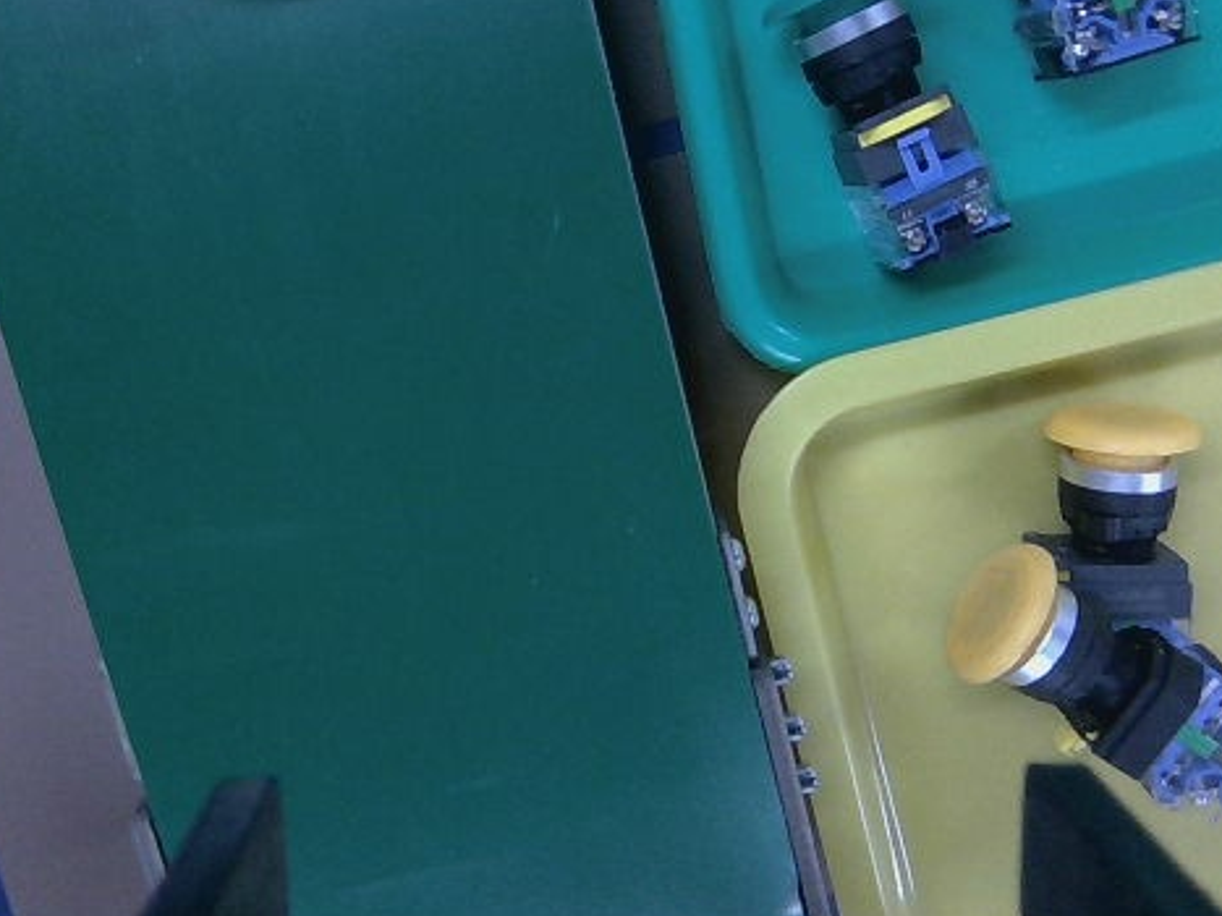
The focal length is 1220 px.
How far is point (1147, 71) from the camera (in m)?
0.332
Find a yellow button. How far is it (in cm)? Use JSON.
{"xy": [1006, 608], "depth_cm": 29.9}
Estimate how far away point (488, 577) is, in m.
0.287
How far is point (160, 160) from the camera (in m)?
0.275
